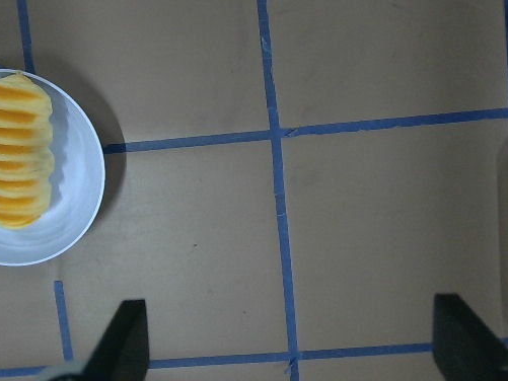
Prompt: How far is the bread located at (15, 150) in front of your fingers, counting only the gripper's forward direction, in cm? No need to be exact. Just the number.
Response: 29

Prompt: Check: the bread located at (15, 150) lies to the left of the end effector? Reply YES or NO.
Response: YES.

